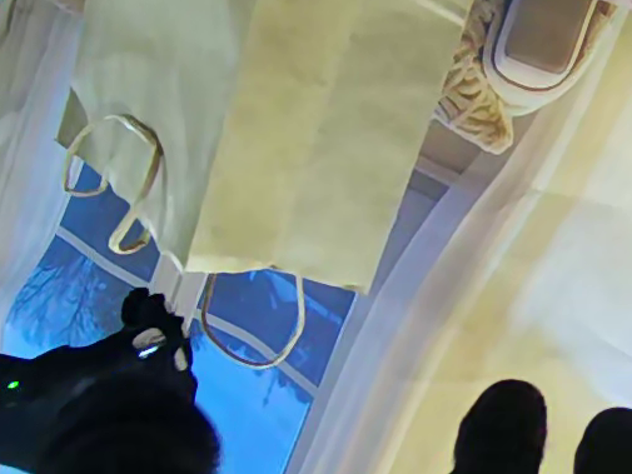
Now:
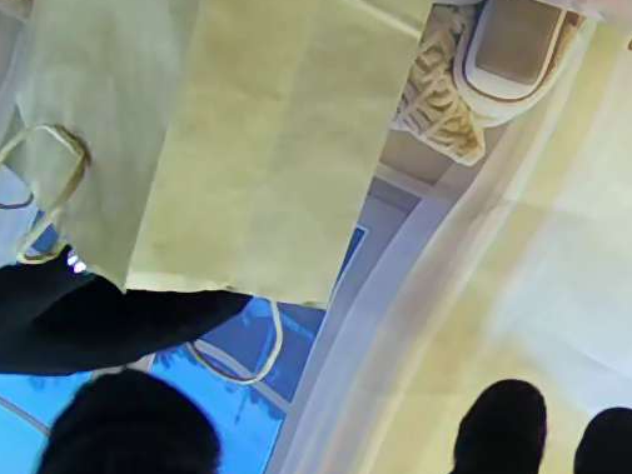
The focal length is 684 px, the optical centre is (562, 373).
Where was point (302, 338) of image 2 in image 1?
[329, 322]
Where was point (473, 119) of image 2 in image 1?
[502, 107]
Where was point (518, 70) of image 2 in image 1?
[548, 59]
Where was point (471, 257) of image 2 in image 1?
[498, 245]
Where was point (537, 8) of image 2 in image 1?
out of view
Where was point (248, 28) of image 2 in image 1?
[297, 14]
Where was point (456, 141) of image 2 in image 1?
[484, 130]
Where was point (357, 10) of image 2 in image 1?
out of view
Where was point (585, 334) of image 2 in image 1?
[611, 324]
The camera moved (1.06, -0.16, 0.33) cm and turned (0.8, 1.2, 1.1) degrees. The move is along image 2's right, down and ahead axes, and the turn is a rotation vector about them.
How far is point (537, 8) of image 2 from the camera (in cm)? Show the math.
Same point in image 1: out of view, so can't triangulate
Estimated depth ≈ 71.1 cm
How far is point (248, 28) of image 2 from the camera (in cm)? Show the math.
Same point in image 1: (297, 14)
Lens distortion: small
Corrected for the turn = (297, 14) rotated by (-0.8, -1.2, -1.1) degrees = (276, 28)
Parallax in x = 276 − 248 = 28 px
Pixels from centre = 276 − 562 = -286 px
Depth = (focal length × move right − pixels from centre × move ahead) / parallax = (684 × 1.06 − (-286) × 0.33) / 28 = (725.04 − (-94.38)) / 28 = 819.42 / 28 = 29.3 cm
